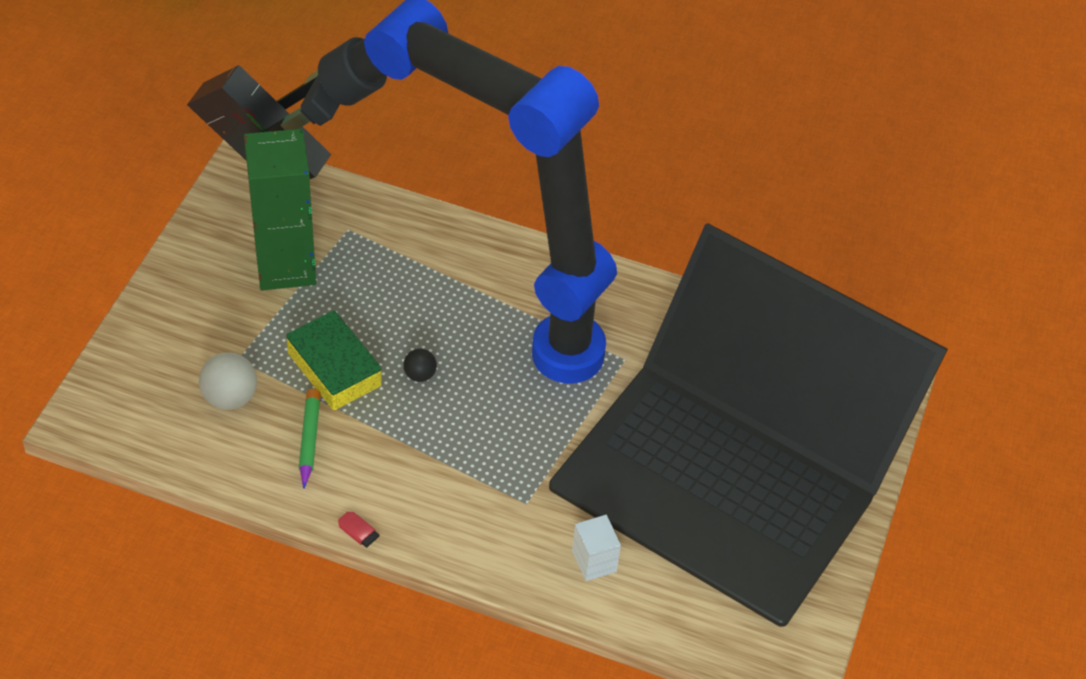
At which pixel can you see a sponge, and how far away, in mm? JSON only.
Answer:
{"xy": [333, 360], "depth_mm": 2243}

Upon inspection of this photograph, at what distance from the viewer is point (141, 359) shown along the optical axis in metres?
2.27

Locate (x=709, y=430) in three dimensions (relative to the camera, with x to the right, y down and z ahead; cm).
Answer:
(19.5, 10.6, 223.8)

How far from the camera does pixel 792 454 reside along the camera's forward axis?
2.22 m

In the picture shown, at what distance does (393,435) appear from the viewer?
7.301 ft

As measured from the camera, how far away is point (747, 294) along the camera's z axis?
7.276 feet

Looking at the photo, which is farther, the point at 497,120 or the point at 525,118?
the point at 497,120

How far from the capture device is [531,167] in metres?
3.44

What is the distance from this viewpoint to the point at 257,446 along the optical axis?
7.241 ft

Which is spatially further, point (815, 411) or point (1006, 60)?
point (1006, 60)

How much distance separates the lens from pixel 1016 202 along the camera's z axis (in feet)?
11.33

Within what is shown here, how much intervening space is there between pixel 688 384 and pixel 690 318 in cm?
8.0

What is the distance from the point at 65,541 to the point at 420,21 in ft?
3.79

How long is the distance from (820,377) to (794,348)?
0.04m

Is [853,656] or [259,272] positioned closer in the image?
[259,272]

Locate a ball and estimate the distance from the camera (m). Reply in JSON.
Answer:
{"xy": [420, 365], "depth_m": 2.246}

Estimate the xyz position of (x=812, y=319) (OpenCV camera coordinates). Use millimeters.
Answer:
(308, -23, 2189)

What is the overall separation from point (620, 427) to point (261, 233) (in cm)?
48.1

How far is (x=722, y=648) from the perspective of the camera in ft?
6.81
